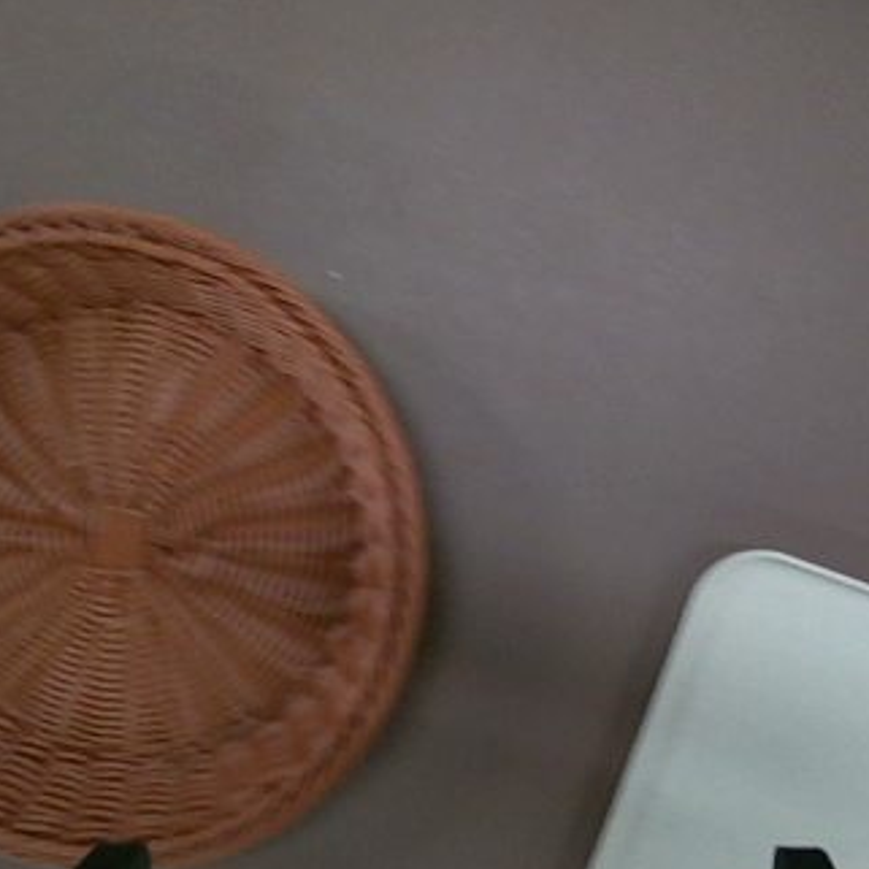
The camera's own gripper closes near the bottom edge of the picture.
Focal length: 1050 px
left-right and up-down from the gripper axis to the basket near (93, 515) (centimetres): 20 to the left, 0 up
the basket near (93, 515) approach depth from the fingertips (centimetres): 33
